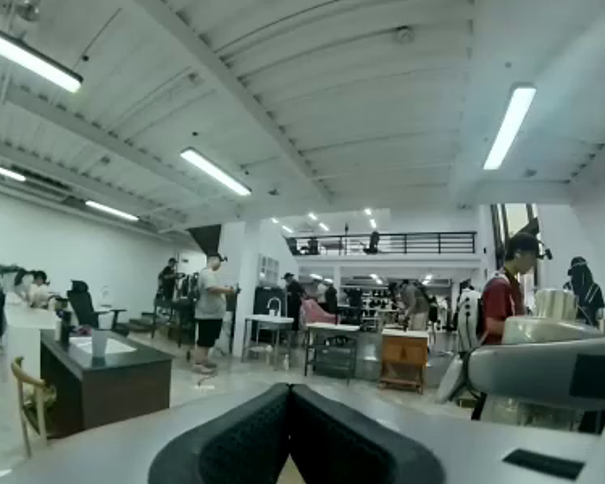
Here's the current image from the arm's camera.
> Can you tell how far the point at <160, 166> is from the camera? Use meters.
Roughly 3.100 meters from the viewpoint.
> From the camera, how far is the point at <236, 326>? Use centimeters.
Estimated at 388.9 centimeters.
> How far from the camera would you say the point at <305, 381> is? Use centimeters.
About 293.5 centimeters from the camera.
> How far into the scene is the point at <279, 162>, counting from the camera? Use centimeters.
About 311.6 centimeters.
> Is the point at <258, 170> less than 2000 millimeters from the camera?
no
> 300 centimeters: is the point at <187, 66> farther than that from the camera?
no
